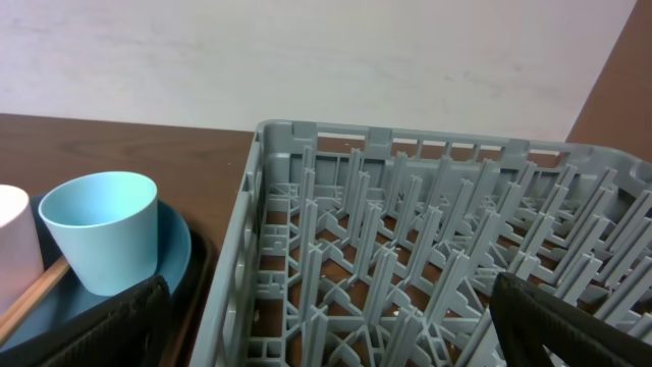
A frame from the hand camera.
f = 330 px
Q: If the gripper must move toward the light-blue cup seen at (103, 240), should it shift right or left in this view?
a. left
b. right
A: a
Q: On which side should I place a label so it sits over the light-blue cup seen at (103, 240), left or right?
a. left
b. right
A: a
